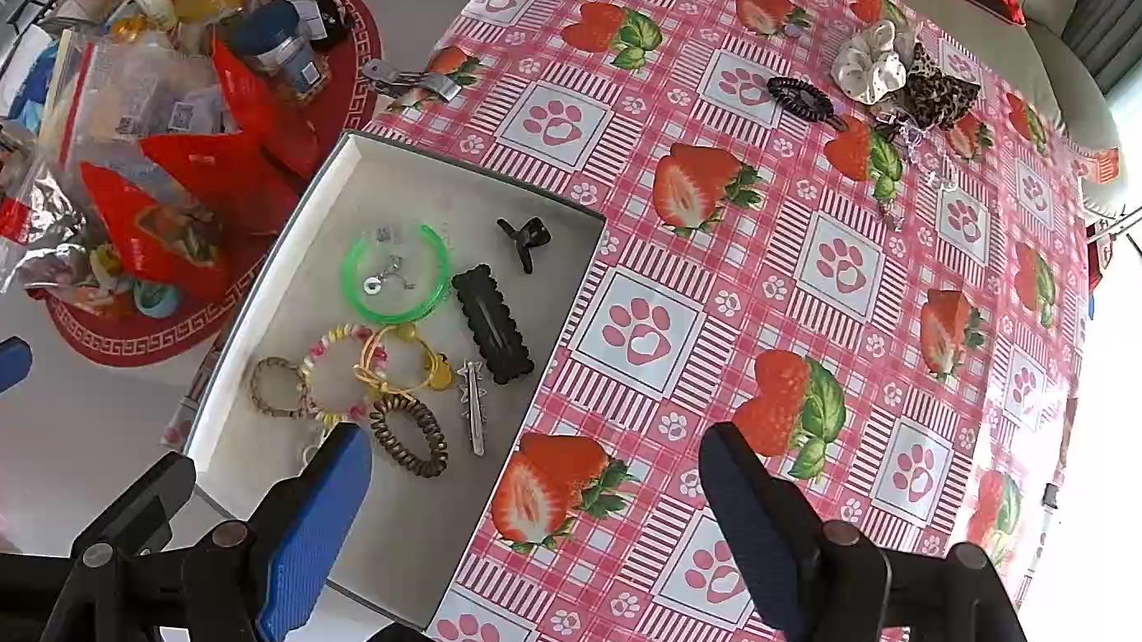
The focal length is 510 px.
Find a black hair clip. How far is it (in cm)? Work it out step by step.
Pixel: (494, 326)
Edges: (466, 270), (516, 379)
Size in the image = √((516 − 466)² + (379 − 270)²) = 120 px
Physical size ≈ 8.1 cm
Distance = focal length × physical size / size in the image = 510 × 8.1 / 120 = 34.4 cm
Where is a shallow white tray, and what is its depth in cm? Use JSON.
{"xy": [317, 198], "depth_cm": 35.3}
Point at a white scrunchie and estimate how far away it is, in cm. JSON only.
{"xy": [869, 62], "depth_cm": 36.8}
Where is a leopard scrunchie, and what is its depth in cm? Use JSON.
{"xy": [939, 95], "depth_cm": 35.5}
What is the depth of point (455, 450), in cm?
31.3
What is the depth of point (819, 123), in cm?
38.0
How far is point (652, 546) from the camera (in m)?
0.30
